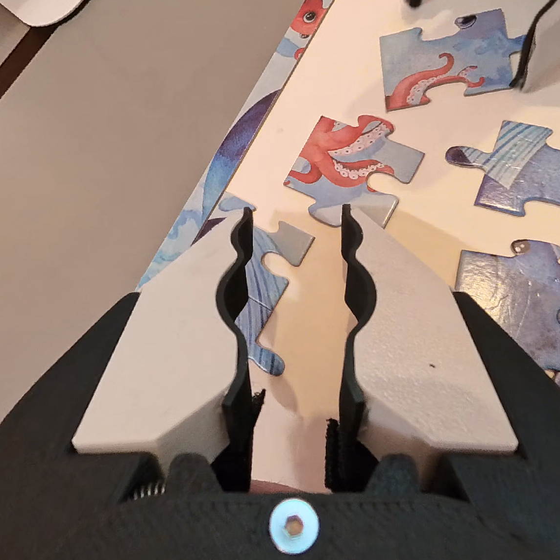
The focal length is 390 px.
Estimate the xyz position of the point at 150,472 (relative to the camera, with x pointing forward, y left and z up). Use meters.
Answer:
(0.066, 0.020, -0.030)

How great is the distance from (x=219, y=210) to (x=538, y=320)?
0.420 ft

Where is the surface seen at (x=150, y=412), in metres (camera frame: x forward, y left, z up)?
(0.070, 0.022, -0.022)

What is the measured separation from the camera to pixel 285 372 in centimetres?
15.2

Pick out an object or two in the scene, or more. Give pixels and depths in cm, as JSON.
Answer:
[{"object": "worktop", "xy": [91, 138], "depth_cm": 20.4}]

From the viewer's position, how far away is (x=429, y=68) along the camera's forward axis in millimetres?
152

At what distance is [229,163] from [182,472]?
140mm

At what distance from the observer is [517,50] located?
0.464 feet

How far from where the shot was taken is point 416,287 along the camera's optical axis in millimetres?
94

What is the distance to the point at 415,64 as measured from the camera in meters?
0.154

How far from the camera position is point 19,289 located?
202 mm

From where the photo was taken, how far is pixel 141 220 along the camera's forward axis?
18.6cm

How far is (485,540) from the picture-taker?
4.9cm

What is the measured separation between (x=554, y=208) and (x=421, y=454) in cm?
11.1
